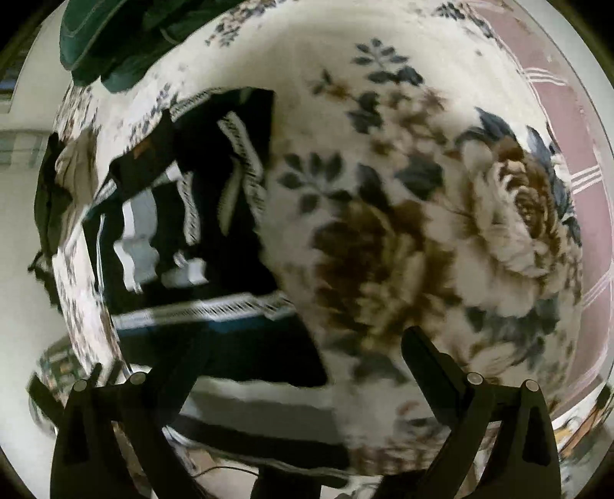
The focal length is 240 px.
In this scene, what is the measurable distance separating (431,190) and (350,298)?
5.36 inches

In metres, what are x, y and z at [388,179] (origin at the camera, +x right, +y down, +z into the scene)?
(0.081, -0.076, 0.209)

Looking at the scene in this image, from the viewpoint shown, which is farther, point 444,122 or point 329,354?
point 329,354

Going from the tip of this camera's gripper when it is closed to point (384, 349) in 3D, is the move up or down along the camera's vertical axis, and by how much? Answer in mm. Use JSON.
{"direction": "down", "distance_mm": 61}

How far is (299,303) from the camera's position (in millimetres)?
256

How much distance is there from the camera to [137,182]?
316 millimetres

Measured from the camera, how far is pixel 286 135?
23.3 cm

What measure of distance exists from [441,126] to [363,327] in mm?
227

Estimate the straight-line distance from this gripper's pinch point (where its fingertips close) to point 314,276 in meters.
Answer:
0.120

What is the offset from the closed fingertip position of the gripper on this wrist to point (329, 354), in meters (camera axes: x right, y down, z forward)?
(0.027, 0.071, 0.124)

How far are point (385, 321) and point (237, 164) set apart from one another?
23.9 centimetres

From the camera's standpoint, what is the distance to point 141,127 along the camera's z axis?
308mm

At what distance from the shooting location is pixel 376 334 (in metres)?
0.235

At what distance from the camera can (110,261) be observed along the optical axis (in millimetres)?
372

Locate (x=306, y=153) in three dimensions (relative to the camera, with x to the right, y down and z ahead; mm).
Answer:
(2, -110, 230)

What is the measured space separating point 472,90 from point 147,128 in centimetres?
49.0

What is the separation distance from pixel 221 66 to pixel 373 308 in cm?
37.4

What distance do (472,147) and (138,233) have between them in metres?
0.477

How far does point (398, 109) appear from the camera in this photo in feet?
0.634

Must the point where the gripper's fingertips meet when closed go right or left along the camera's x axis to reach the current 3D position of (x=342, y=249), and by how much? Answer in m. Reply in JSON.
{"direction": "right", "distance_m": 0.037}

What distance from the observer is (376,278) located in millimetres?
229

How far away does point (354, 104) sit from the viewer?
0.672ft

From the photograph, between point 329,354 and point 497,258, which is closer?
point 497,258

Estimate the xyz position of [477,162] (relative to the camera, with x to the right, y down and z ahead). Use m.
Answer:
(0.174, -0.097, 0.176)
